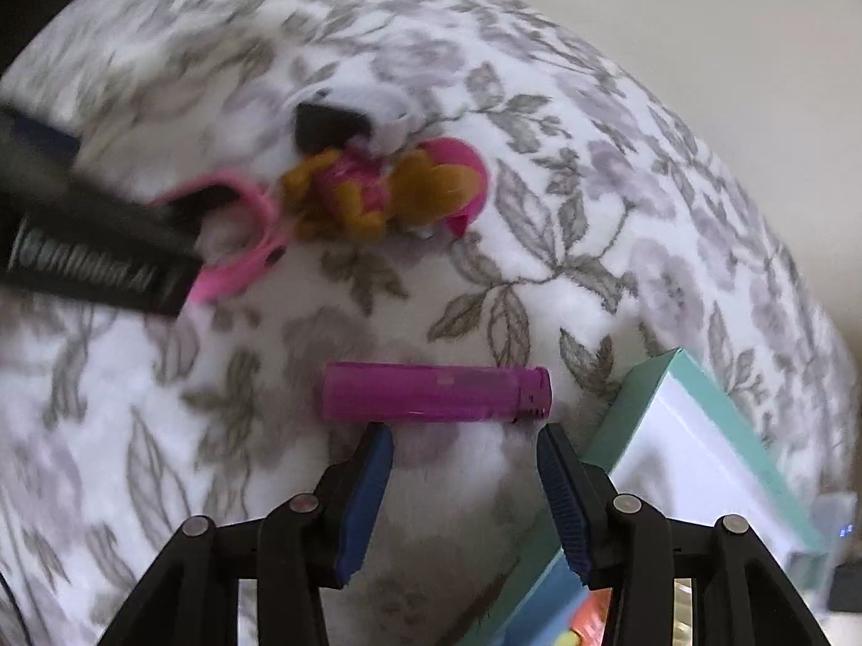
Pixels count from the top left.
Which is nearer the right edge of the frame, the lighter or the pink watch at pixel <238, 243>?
the lighter

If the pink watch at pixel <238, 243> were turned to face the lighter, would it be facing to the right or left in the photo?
right

